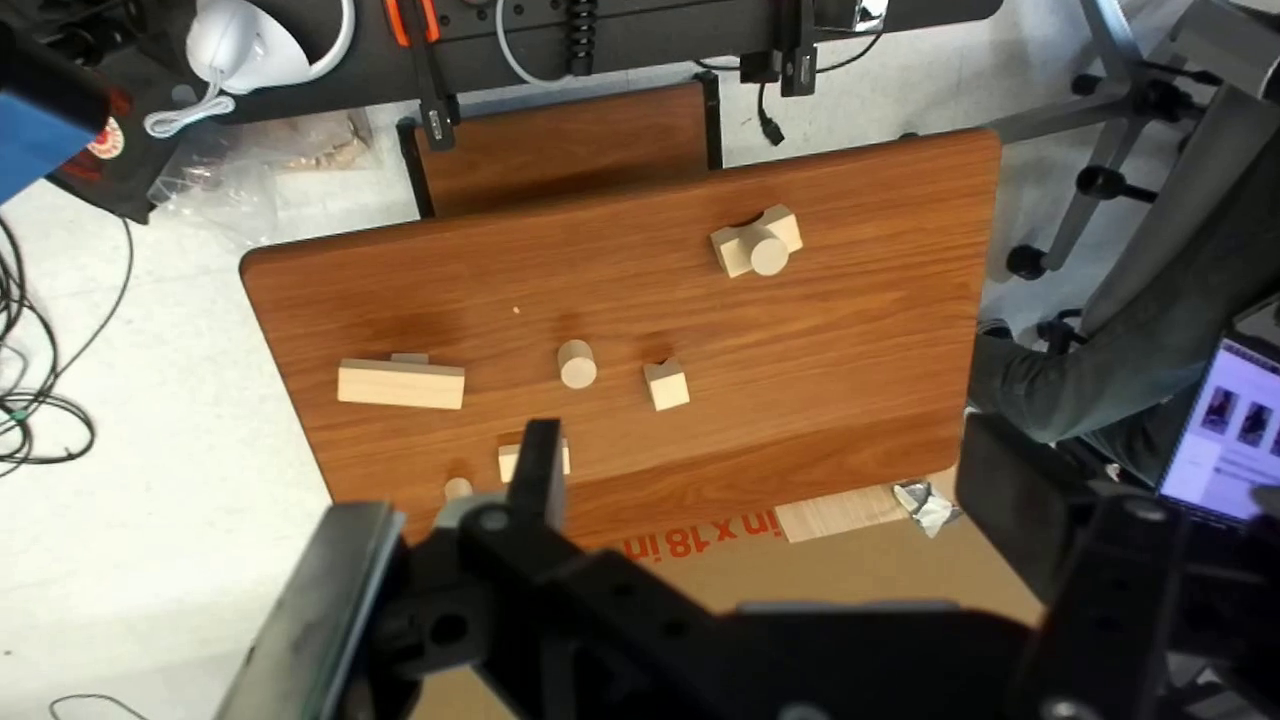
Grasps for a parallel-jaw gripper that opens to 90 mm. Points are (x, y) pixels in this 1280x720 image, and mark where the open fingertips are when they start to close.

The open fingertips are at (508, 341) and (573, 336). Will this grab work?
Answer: No

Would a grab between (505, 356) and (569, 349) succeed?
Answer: No

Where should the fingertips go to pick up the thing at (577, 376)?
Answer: [[546, 364], [604, 352]]

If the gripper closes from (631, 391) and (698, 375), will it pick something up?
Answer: Yes

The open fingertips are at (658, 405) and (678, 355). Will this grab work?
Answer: Yes

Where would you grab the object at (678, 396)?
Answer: [[636, 389], [693, 372]]

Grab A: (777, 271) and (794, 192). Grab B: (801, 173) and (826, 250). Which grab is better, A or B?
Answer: A

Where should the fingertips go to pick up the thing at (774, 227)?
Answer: [[746, 196], [767, 281]]

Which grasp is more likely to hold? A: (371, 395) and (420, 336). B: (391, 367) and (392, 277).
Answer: A

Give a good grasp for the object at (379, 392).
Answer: [[376, 405], [439, 325]]

